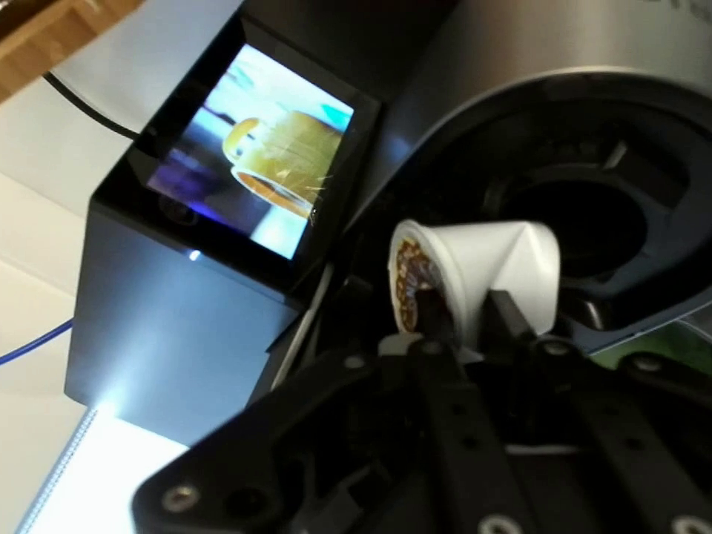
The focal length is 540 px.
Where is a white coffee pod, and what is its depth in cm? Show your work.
Location: (465, 260)
Opposite edges: (473, 348), (474, 224)
Apparent size = √((474 - 473)² + (348 - 224)²) = 124 px
Real size ≈ 3.9 cm
Distance = focal length × real size / apparent size = 540 × 3.9 / 124 = 17.0 cm
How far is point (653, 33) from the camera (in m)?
0.149
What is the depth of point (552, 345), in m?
0.130
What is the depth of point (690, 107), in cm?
14.0
